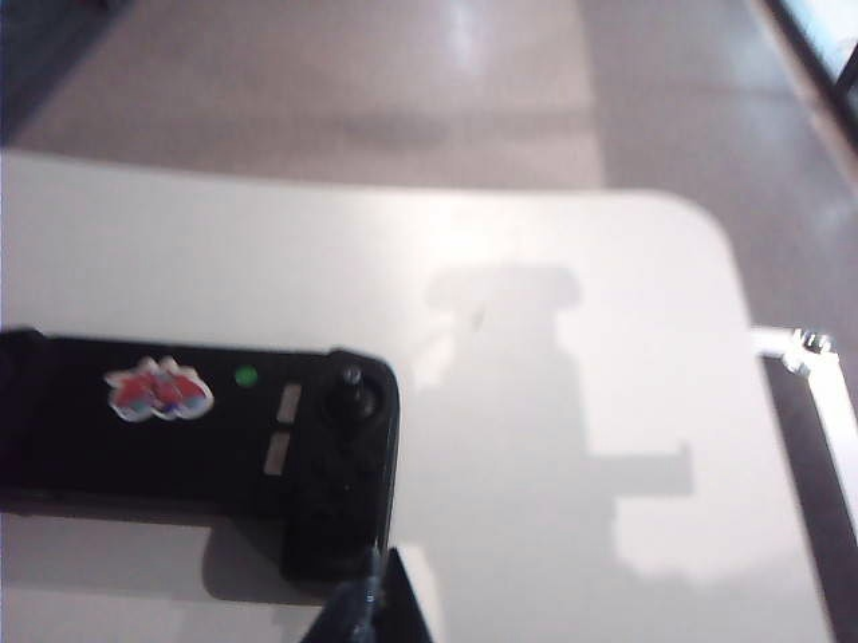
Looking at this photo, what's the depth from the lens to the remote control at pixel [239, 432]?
27.7 centimeters
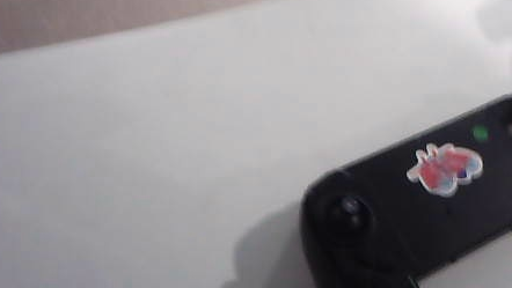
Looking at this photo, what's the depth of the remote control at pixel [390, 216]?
31.4 centimeters
